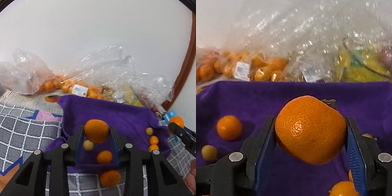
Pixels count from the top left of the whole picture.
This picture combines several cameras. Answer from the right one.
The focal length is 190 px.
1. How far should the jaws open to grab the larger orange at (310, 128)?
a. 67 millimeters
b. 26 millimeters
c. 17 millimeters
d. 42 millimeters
d. 42 millimeters
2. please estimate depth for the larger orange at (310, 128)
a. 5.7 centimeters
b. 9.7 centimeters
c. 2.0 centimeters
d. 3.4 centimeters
b. 9.7 centimeters
